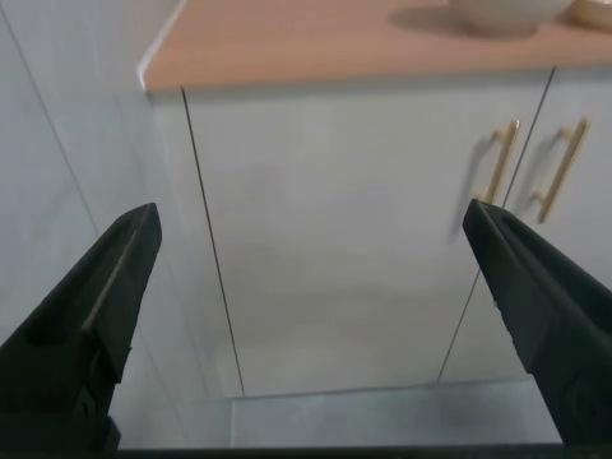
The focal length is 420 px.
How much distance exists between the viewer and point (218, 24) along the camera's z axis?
472 mm

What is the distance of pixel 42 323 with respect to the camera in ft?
0.250

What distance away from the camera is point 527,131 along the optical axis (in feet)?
1.566

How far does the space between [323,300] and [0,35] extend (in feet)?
1.734

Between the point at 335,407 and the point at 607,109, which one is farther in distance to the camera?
the point at 335,407

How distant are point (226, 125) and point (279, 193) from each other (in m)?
0.105

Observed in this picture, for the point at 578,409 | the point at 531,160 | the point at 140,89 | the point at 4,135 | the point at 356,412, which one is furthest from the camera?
the point at 356,412

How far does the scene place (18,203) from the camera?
0.189 metres

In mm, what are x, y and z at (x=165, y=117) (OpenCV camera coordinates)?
(-140, -111, 404)

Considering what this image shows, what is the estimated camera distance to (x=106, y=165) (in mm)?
287

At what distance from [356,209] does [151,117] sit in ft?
0.859

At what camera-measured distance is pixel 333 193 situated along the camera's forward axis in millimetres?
497

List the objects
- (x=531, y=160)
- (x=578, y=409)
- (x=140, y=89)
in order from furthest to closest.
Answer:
(x=531, y=160) → (x=140, y=89) → (x=578, y=409)

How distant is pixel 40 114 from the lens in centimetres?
20.6

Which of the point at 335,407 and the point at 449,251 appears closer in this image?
the point at 449,251

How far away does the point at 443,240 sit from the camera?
0.582 meters

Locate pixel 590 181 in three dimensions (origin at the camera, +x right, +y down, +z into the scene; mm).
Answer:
(365, -61, 545)

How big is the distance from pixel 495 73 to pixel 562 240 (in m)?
0.320

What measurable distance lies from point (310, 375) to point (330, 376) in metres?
0.043

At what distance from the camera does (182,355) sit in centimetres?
47.2

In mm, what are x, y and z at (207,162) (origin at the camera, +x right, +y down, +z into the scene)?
(-108, -72, 443)

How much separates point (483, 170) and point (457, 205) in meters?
0.057
